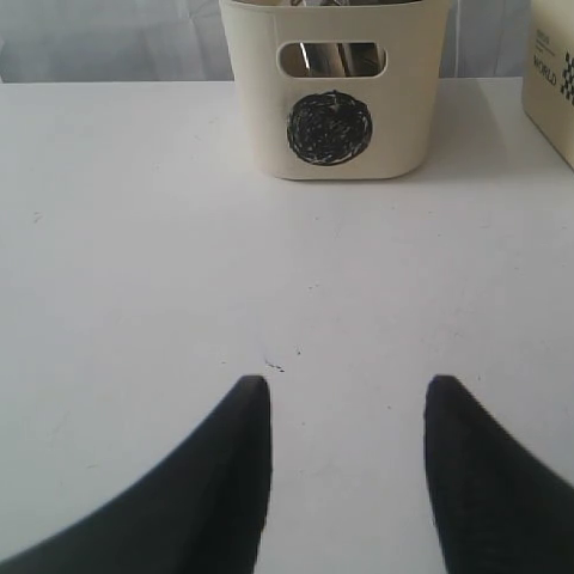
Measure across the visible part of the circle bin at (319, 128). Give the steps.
Actual size ≈ 15.5 cm
Edges: (237, 89), (435, 89)
Size in the image = 435 - 237 = 198 px
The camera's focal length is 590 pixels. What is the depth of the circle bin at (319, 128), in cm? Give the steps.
Depth = focal length * actual size / size in the image = 590 * 15.5 / 198 = 46.2 cm
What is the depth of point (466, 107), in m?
0.625
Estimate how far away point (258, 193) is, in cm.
49.2
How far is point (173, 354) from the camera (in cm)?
34.1
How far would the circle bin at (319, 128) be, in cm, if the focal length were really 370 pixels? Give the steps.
Depth = focal length * actual size / size in the image = 370 * 15.5 / 198 = 29.0 cm
